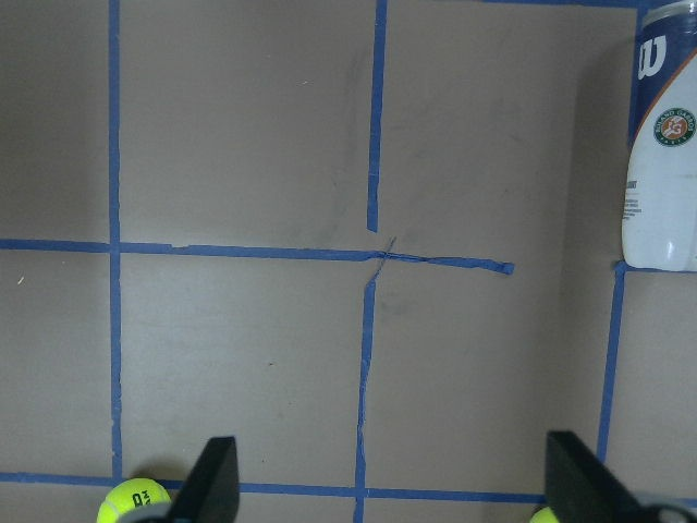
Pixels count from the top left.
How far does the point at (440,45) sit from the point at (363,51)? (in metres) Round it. 0.07 metres
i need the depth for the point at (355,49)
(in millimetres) 458 millimetres
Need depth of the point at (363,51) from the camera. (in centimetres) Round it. 46 centimetres
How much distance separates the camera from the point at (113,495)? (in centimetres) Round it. 46 centimetres
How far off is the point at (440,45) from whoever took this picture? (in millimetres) 458 millimetres
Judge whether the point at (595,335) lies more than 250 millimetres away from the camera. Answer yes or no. yes
